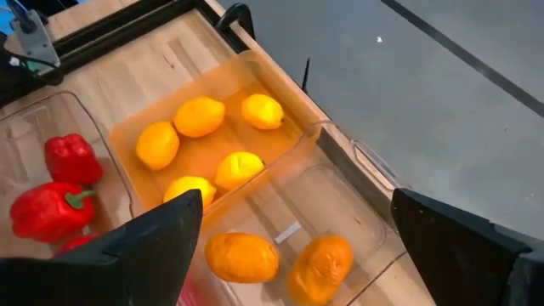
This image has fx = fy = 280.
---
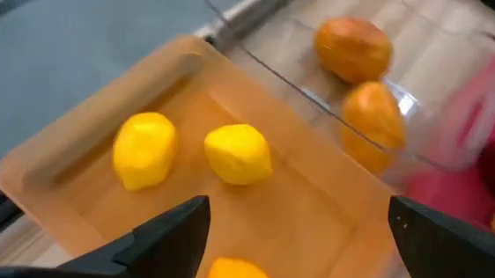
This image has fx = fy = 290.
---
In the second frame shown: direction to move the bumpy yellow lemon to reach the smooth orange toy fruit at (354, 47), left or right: right
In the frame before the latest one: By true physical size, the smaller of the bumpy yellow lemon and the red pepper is the bumpy yellow lemon.
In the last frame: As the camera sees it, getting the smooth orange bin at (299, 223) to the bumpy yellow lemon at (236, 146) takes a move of 5.6 centimetres to the left, 7.3 centimetres up and 3.4 centimetres back.
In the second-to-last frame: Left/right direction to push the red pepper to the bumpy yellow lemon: right.
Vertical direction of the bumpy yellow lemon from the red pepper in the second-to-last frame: up
